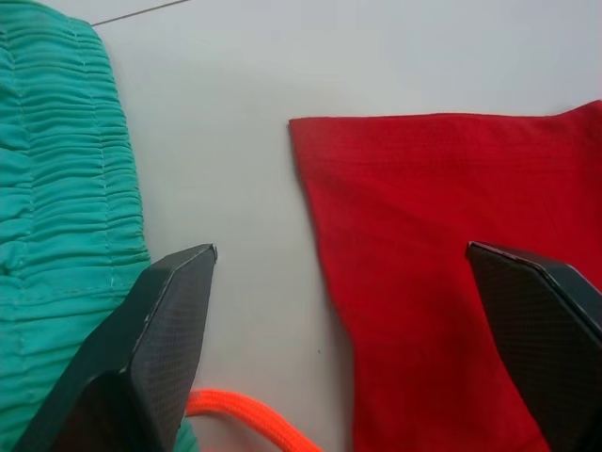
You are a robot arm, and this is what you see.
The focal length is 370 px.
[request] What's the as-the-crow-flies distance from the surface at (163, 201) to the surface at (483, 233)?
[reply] 0.099 m
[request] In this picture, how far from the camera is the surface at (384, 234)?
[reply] 0.112 m
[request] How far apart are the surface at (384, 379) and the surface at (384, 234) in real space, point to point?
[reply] 0.041 m
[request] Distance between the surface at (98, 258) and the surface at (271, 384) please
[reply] 0.052 m
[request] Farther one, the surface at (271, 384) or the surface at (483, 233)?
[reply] the surface at (483, 233)
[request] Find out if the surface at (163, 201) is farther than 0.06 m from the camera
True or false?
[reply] true
